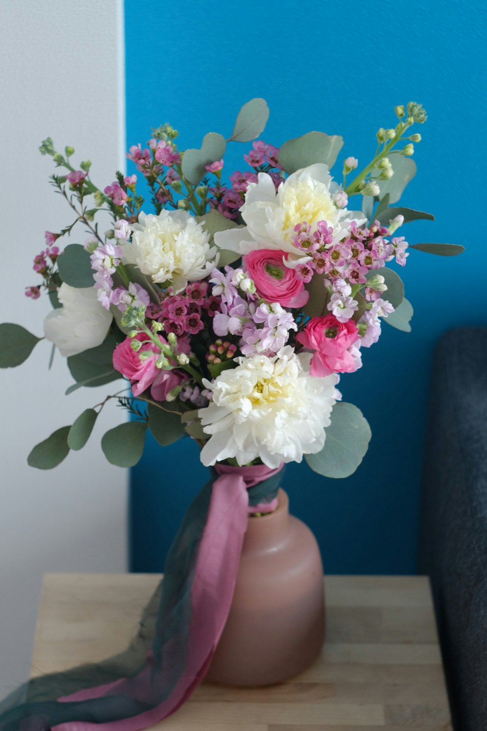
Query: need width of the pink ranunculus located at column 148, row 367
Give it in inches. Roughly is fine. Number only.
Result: 3
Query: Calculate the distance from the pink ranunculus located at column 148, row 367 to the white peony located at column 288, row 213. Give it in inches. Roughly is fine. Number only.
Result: 7
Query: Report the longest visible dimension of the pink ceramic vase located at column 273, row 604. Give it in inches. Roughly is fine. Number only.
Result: 8
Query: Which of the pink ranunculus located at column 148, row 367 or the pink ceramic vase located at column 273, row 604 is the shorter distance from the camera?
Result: pink ranunculus
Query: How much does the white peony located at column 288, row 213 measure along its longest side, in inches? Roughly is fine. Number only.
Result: 5
